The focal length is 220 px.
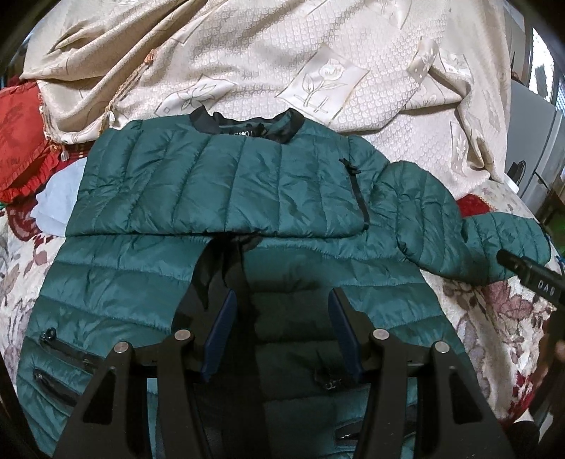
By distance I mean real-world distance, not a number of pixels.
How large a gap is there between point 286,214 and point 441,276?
0.802ft

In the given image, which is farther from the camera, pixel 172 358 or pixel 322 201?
pixel 322 201

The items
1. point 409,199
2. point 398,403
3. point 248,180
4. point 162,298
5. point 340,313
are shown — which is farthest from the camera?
point 409,199

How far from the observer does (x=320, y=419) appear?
103 millimetres

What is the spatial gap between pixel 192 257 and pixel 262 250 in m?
0.07

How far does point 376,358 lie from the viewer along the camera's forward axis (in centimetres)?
6.6

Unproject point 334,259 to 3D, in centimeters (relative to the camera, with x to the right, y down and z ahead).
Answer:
(5.2, 2.3, 21.2)

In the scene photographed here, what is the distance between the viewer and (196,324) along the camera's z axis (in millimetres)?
80

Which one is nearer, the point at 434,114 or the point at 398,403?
the point at 398,403

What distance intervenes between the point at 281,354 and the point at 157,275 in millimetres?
122

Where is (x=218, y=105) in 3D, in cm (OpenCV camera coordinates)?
(-11.1, -22.6, 31.3)

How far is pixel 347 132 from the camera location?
0.35m

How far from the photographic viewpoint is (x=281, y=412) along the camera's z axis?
10.5 cm

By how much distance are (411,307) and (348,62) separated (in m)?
0.44

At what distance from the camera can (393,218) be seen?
10.40 inches

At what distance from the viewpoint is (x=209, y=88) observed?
0.29 metres

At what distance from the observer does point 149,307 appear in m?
0.14

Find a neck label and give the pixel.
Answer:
[244, 133]
